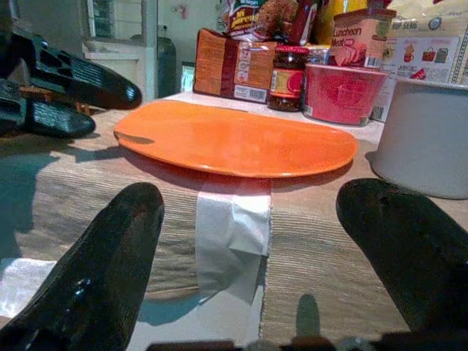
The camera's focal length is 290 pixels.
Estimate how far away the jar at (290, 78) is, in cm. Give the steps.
Physical size ≈ 5.4 cm
Edges: (272, 76), (302, 80)
Size in pixels = √((302 − 272)² + (80 − 76)²) = 30 px
Depth = focal length × physical size / size in pixels = 290 × 5.4 / 30 = 52.2 cm
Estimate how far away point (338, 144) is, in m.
0.28
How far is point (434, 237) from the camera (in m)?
0.06
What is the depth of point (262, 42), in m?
0.56
